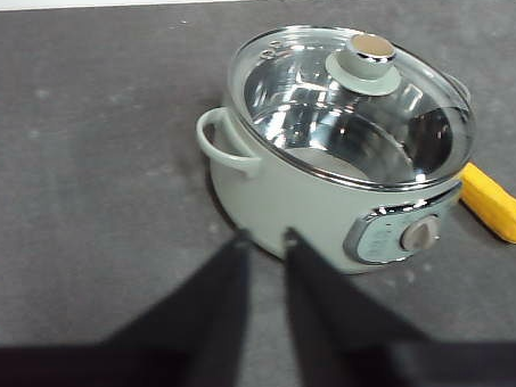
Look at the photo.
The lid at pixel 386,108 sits 56 centimeters from the camera.
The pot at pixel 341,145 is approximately 22 centimeters in width.
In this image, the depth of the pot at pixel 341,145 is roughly 60 centimeters.
